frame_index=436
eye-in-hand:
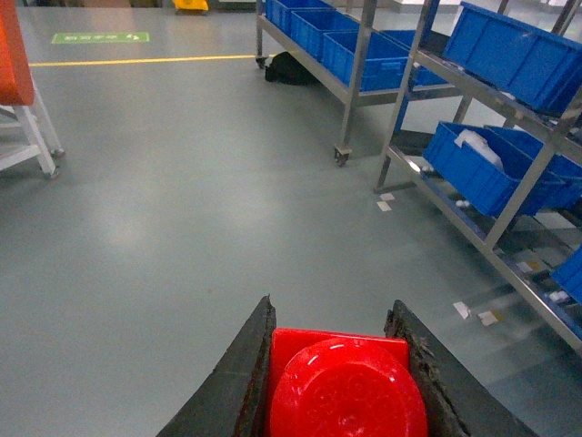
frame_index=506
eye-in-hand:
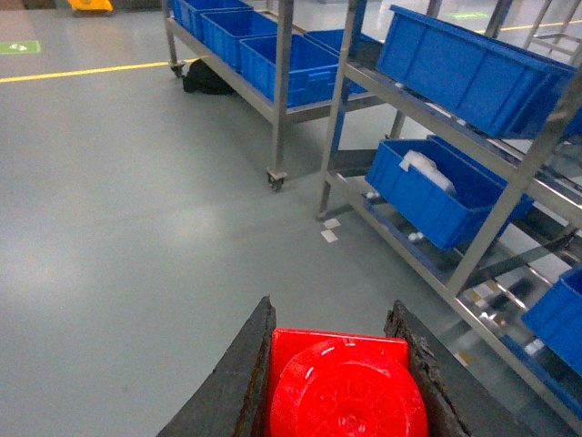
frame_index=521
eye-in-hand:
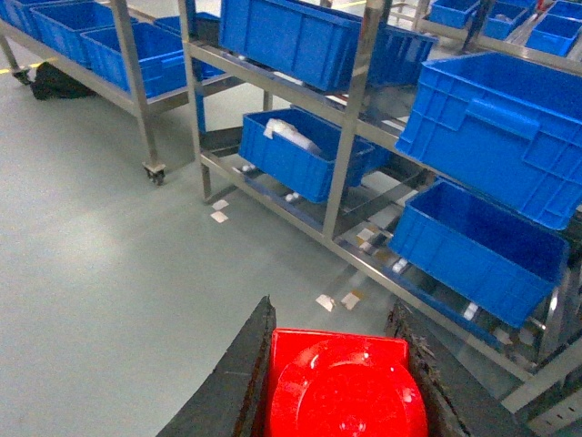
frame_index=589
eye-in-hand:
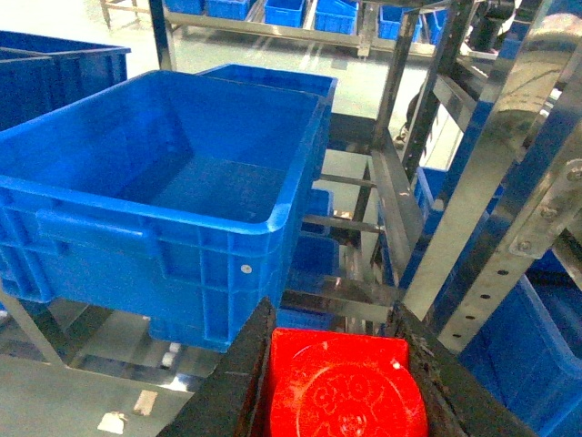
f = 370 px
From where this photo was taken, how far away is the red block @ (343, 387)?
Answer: I'd say 7 cm.
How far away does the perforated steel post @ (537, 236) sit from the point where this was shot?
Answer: Looks like 40 cm.
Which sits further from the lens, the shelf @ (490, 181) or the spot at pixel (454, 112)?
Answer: It would be the spot at pixel (454, 112).
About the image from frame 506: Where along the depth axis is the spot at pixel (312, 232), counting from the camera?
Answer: Its depth is about 153 cm.
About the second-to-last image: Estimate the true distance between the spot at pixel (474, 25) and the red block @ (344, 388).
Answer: ~147 cm
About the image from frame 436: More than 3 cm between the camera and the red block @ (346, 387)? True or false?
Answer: True
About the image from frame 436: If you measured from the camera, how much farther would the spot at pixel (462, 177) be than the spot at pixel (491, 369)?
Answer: Approximately 22 cm.
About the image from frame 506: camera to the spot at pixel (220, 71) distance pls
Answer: I'd say 183 cm.
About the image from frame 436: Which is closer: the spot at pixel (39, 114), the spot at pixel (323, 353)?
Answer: It's the spot at pixel (323, 353).
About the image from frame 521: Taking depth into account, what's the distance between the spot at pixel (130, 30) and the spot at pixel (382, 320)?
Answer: It's about 132 cm.
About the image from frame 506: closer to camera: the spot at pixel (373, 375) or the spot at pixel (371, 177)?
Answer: The spot at pixel (373, 375) sits closer.
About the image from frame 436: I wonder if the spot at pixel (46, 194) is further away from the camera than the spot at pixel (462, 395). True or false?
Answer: True
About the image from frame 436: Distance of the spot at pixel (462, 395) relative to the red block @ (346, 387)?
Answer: They're about 2 cm apart.
